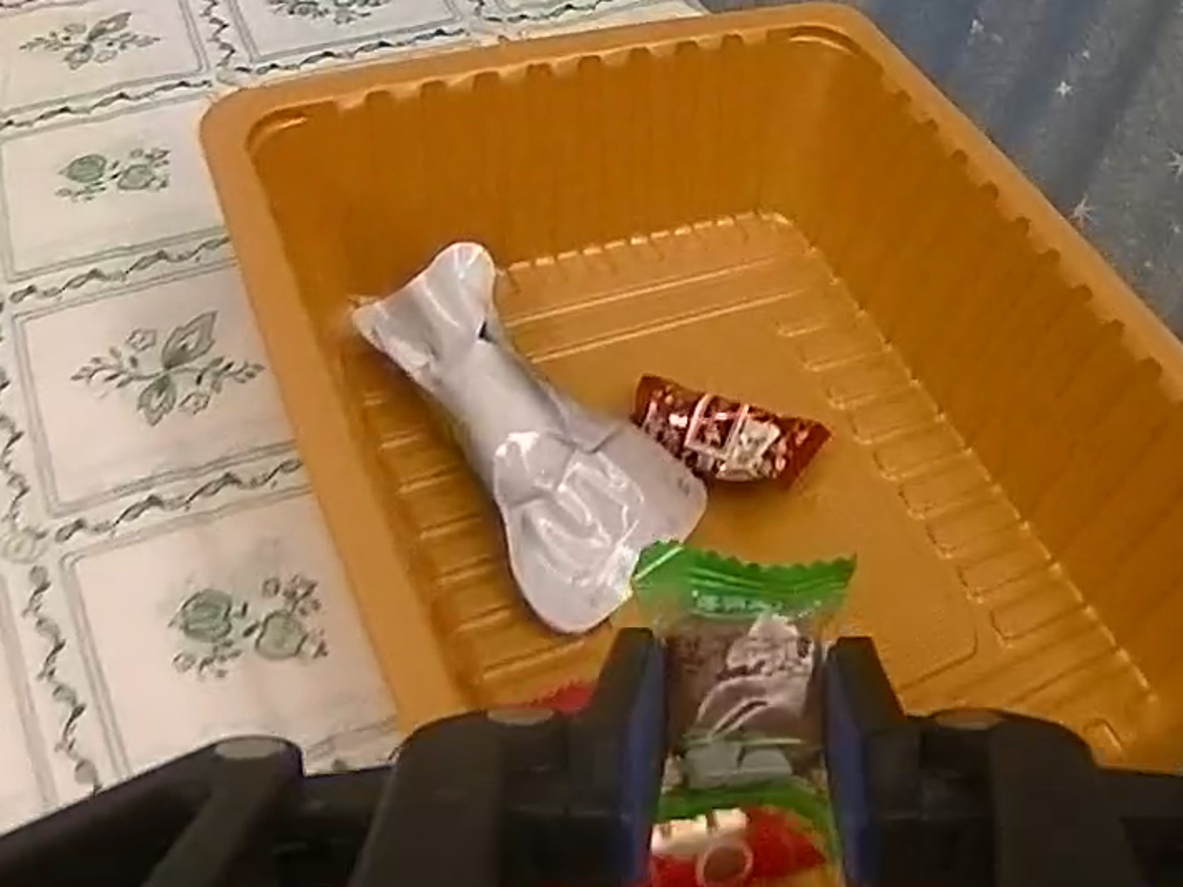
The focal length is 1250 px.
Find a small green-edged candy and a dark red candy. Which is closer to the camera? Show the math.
Small green-edged candy: pixel (746, 643), depth ≈ 14.5 cm
Dark red candy: pixel (729, 435), depth ≈ 32.6 cm
Depths: 14.5 < 32.6
Answer: small green-edged candy
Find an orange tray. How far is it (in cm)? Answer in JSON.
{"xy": [954, 210], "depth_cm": 36.3}
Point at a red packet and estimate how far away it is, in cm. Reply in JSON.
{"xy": [704, 884], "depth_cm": 23.4}
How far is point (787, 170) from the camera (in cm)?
41.1
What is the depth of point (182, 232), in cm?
35.6
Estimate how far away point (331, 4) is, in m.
0.46
